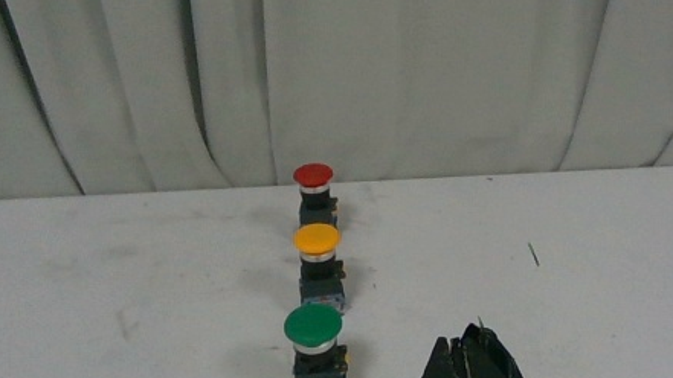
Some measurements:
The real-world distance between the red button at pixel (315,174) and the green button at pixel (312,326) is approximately 21.0 centimeters.
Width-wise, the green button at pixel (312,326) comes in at 3.8 centimeters.
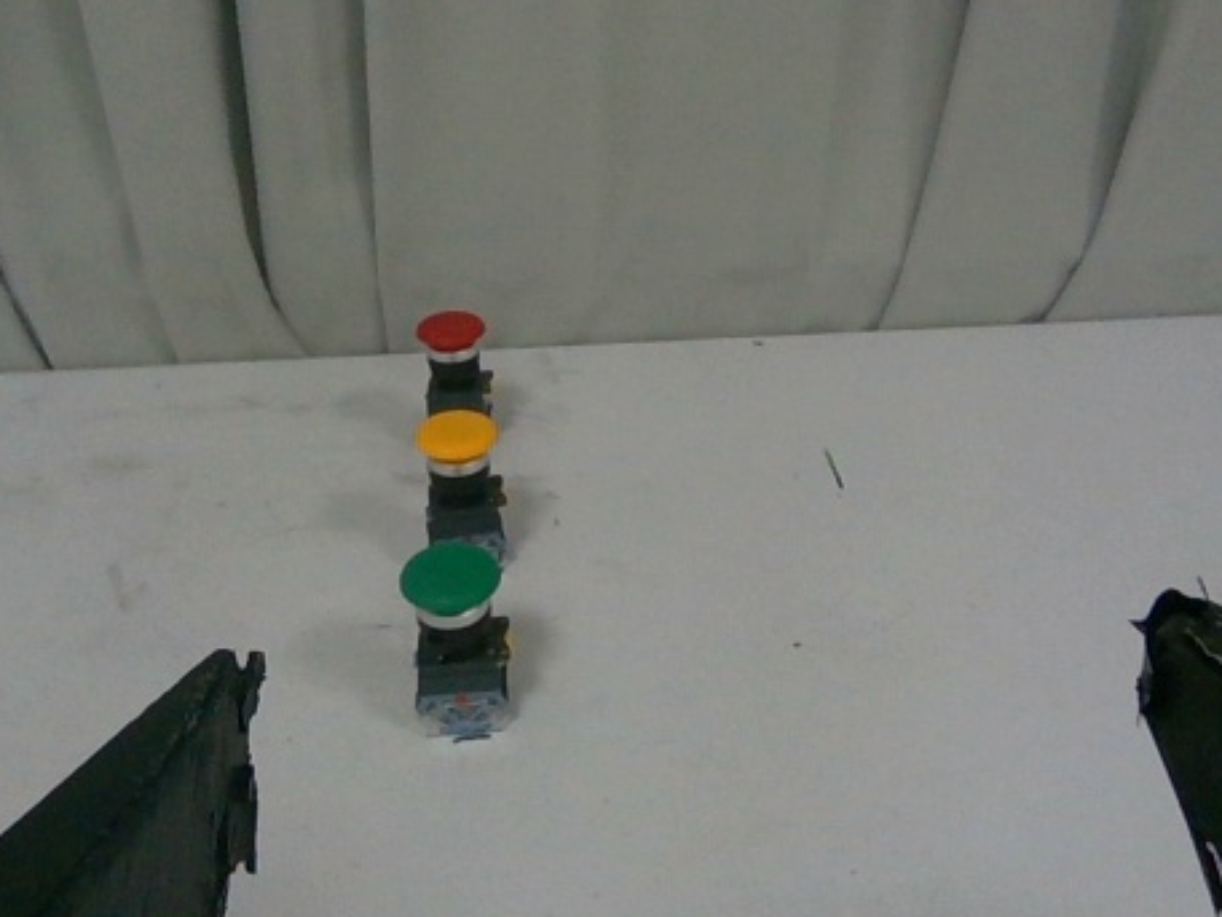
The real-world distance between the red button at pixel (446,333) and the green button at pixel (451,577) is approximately 20.4 centimeters.
